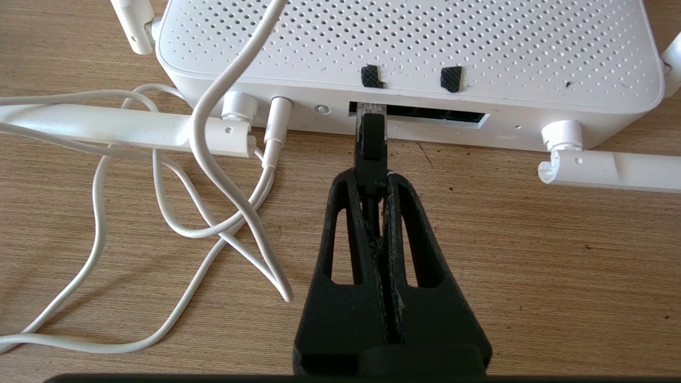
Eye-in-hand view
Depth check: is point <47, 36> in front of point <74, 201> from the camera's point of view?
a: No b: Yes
a
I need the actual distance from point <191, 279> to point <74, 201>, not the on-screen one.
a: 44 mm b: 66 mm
b
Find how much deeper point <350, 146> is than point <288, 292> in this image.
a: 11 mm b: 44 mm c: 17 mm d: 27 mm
d
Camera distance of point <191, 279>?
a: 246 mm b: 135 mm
b
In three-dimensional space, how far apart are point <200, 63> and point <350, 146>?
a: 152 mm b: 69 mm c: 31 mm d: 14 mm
b
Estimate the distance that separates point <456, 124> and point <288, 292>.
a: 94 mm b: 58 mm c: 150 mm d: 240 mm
a
